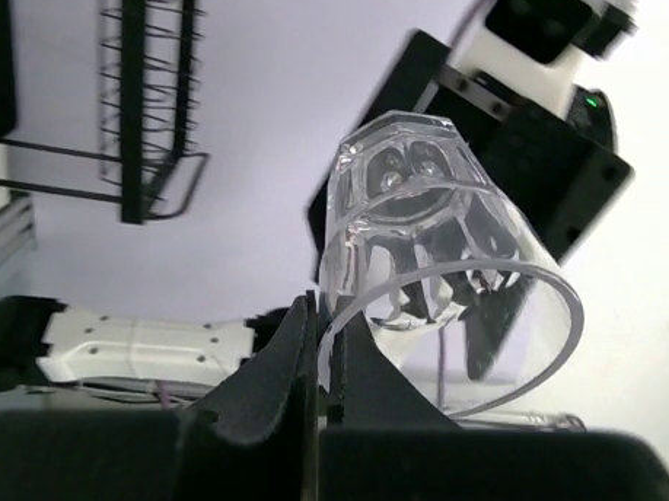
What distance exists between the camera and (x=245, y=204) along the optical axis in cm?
83.9

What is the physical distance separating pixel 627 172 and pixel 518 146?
0.05 meters

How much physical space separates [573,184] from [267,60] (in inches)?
22.91

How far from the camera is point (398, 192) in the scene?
0.459ft

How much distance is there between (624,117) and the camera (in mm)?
852

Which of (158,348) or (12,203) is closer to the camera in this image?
(158,348)

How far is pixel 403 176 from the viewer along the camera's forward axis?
146 millimetres

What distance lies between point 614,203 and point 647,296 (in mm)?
220

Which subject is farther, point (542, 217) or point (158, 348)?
point (158, 348)

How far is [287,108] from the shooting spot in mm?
781

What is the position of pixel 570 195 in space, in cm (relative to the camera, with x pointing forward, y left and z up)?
(24.9, -10.5, 2.4)

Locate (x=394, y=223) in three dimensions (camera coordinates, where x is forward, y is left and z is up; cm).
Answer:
(13.1, -1.4, 0.6)

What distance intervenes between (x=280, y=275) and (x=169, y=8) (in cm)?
43.6

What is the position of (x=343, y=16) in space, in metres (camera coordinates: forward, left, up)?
(0.733, -0.012, 0.304)

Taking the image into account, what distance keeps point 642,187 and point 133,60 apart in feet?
2.74

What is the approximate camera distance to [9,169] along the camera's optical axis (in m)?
0.78

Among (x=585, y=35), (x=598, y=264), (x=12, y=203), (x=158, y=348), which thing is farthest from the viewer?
(x=598, y=264)

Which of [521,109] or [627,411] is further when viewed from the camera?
[627,411]

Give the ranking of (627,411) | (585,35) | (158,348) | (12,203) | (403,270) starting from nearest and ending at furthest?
1. (403,270)
2. (585,35)
3. (158,348)
4. (12,203)
5. (627,411)

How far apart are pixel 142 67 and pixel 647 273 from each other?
93.8 centimetres

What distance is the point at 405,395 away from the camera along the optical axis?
0.275 feet

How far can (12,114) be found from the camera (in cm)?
60.1

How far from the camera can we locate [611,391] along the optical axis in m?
1.12
